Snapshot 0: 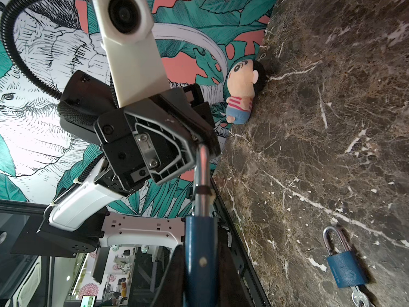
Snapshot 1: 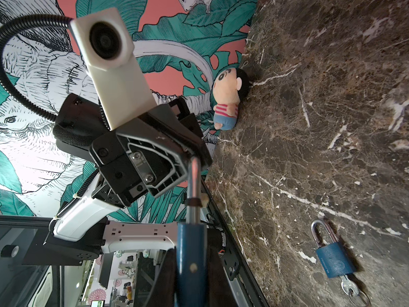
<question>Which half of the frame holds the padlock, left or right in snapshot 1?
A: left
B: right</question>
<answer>B</answer>
